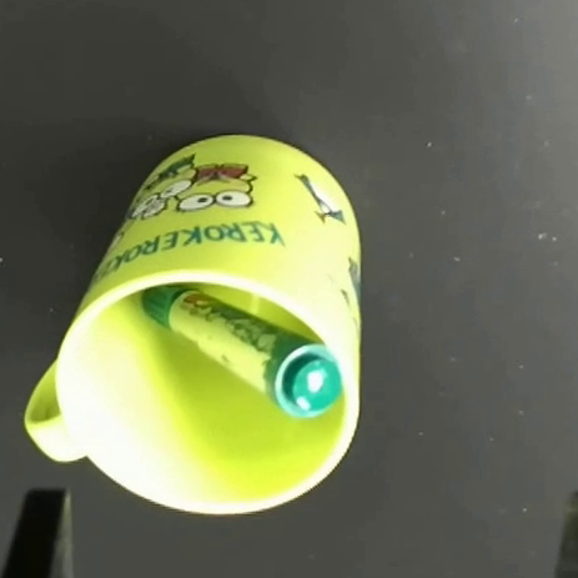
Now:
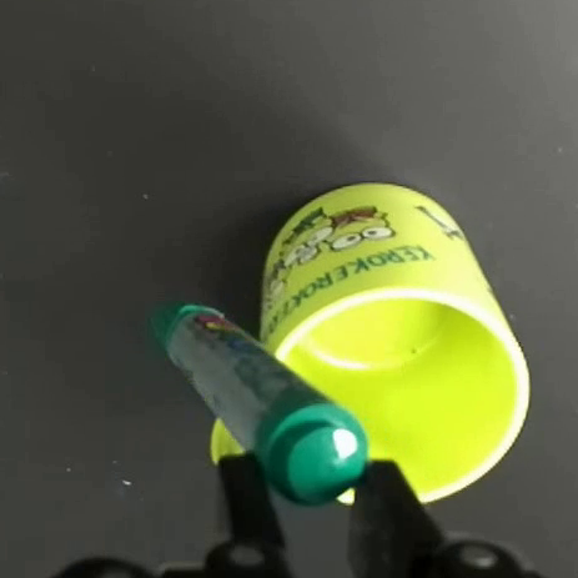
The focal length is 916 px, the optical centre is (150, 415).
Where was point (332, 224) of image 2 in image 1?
[194, 177]
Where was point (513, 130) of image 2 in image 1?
[423, 106]
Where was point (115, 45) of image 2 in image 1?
out of view
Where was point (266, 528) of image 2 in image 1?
on the gripper
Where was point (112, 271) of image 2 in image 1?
out of view
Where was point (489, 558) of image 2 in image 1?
on the gripper
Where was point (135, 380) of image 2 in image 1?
out of view
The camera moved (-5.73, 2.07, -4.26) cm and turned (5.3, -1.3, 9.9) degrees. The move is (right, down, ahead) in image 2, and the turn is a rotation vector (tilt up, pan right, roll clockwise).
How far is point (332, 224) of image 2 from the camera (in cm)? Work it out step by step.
In image 1: (194, 177)
Lens distortion: small
Corrected for the turn = (194, 177) rotated by (-5.3, 1.3, -9.9) degrees = (180, 259)
Parallax in x = 180 - 332 = -152 px
Pixels from centre = 180 - 150 = 30 px
Depth = (focal length * move right - pixels from centre * move ahead) / parallax = (916 * (-5.73) - 30 * (-4.26)) / (-152) = (-5248.68 - (-127.8)) / (-152) = -5120.88 / (-152) = 33.7 cm
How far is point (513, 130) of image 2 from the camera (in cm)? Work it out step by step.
In image 1: (423, 106)
Lens distortion: small
Corrected for the turn = (423, 106) rotated by (-5.3, 1.3, -9.9) degrees = (389, 153)
Parallax in x = 389 - 513 = -124 px
Pixels from centre = 389 - 150 = 239 px
Depth = (focal length * move right - pixels from centre * move ahead) / parallax = (916 * (-5.73) - 239 * (-4.26)) / (-124) = (-5248.68 - (-1018.14)) / (-124) = -4230.54 / (-124) = 34.1 cm
